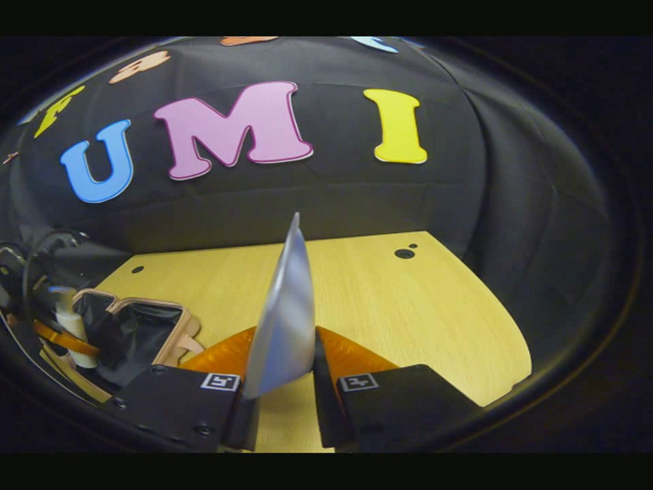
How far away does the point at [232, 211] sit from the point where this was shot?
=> approx. 54 centimeters
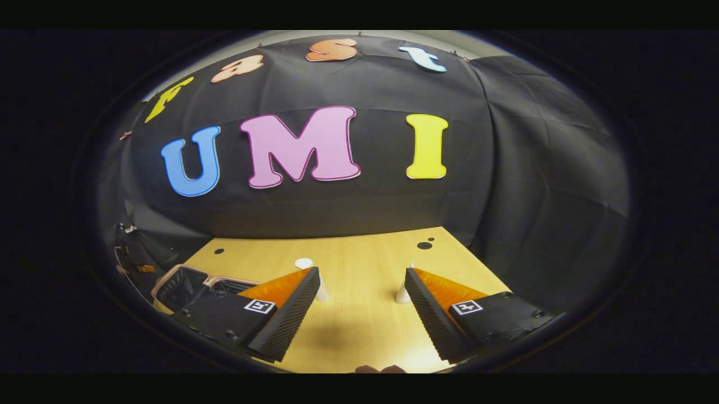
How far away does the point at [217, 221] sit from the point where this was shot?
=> approx. 56 centimeters
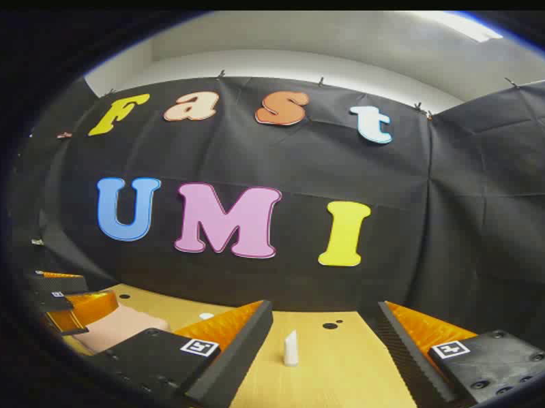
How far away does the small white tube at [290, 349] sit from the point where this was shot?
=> approx. 37 centimeters
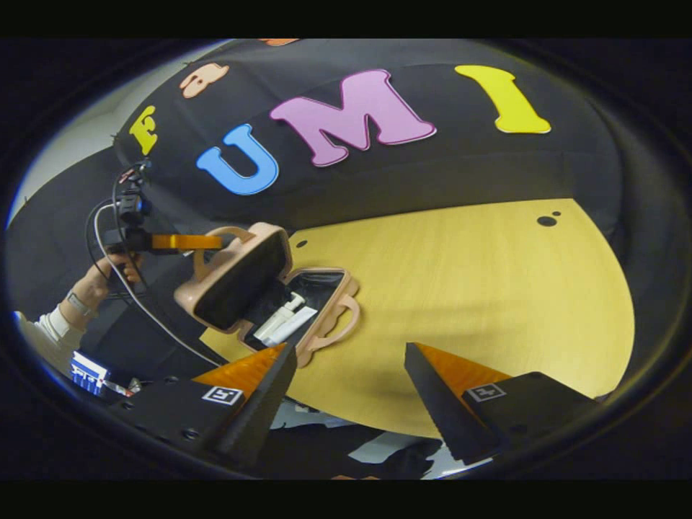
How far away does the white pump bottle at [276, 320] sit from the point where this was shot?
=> approx. 52 centimeters
